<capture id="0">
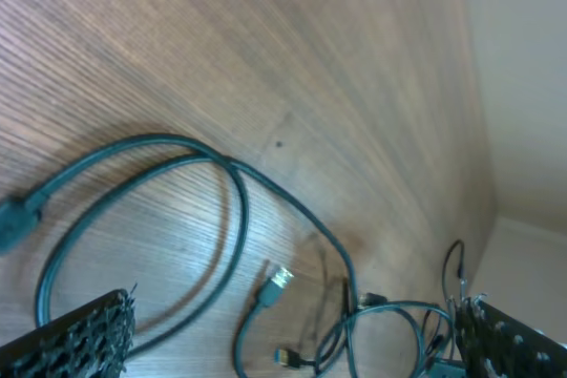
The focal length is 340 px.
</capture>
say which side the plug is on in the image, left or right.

left

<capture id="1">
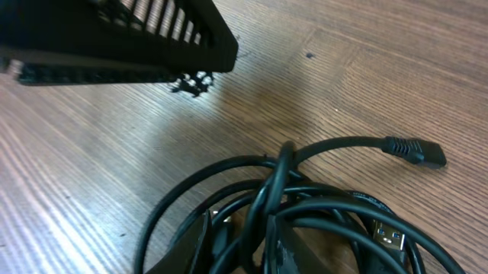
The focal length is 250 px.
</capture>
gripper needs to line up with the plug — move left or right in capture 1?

right

